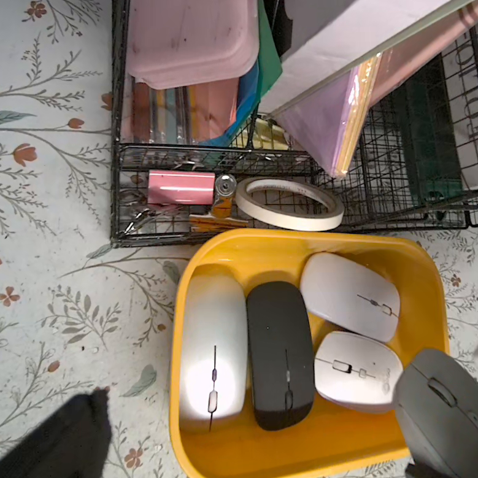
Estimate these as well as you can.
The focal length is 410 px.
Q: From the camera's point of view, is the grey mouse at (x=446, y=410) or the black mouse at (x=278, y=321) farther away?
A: the black mouse
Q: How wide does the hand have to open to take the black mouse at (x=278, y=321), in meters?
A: approx. 0.055 m
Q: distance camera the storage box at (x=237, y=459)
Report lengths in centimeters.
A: approx. 30.0 cm
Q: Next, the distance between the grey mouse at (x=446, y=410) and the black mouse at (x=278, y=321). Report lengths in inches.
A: approx. 5.6 in
